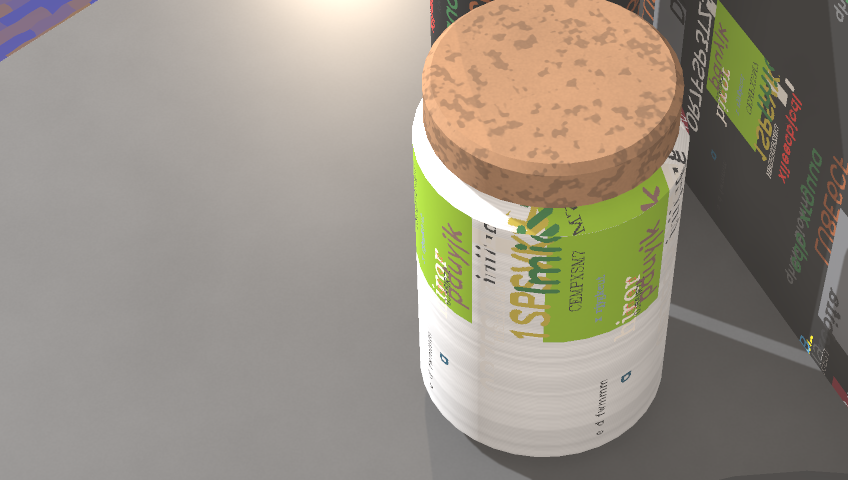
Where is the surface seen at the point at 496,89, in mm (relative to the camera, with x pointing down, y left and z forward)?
(-36, -17, 467)

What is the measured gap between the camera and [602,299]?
48.4 centimetres

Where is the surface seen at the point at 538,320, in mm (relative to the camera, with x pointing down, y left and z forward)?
(20, -28, 487)

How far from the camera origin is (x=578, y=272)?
474mm

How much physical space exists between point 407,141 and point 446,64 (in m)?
0.146

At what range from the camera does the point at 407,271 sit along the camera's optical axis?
583 millimetres

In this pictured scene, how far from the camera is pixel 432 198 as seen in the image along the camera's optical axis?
0.478 meters

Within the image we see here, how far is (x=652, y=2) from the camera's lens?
1.912 ft

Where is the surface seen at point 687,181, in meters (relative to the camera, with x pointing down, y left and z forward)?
(-0.018, -0.081, 0.602)

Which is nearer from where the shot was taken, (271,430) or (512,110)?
(512,110)

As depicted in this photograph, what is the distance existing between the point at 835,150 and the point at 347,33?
0.202 meters

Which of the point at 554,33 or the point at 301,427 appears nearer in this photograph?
the point at 554,33

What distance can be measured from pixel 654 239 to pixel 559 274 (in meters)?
0.026

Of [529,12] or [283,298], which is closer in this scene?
[529,12]

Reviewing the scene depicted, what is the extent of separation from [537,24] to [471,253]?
5.8 cm

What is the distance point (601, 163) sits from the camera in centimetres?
45.2

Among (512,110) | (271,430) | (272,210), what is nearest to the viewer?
(512,110)

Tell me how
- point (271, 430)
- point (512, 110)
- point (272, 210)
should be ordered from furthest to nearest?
point (272, 210) → point (271, 430) → point (512, 110)

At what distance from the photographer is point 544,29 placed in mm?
480

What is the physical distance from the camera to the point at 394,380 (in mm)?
557

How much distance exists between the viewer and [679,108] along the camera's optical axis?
464mm

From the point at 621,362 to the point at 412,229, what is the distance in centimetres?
10.7

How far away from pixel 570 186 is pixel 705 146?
0.137 m
